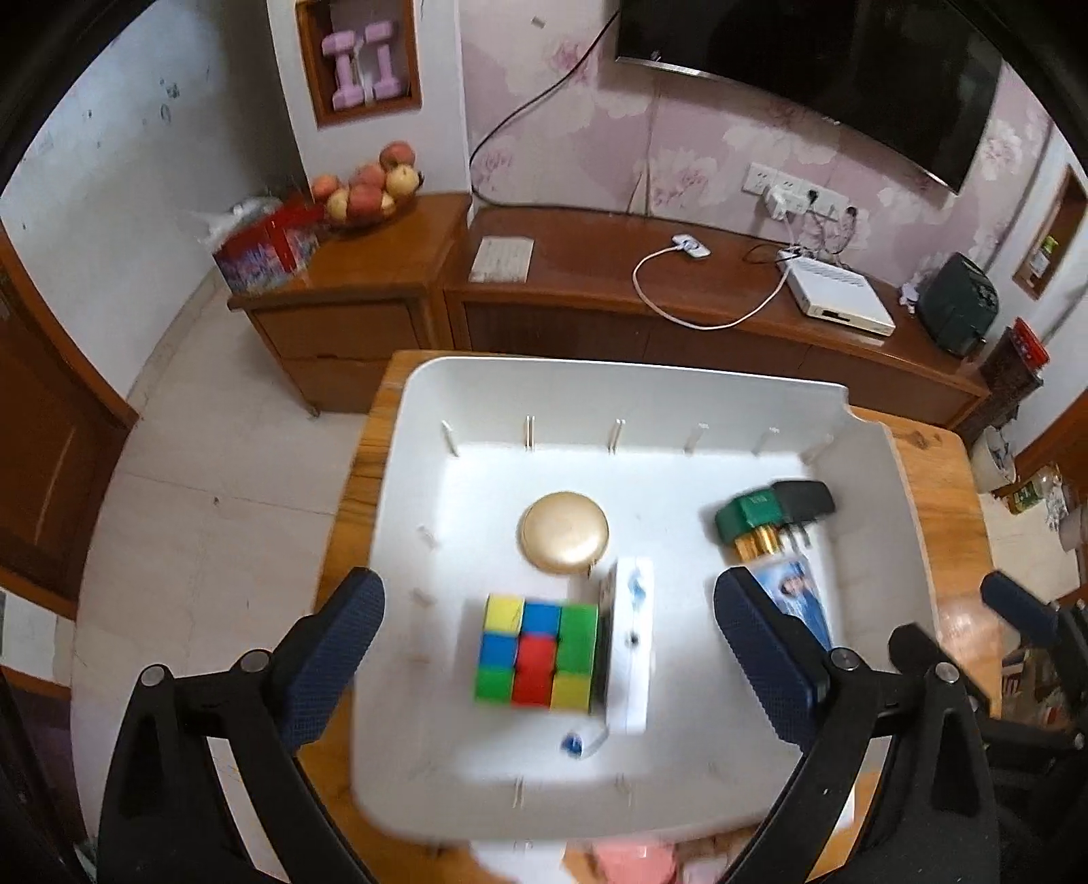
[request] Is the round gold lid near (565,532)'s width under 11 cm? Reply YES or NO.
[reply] YES
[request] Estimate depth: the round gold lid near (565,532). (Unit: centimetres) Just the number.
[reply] 25.4
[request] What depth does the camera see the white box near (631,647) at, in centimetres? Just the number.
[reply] 18.3
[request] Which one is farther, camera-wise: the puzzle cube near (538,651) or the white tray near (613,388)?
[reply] white tray
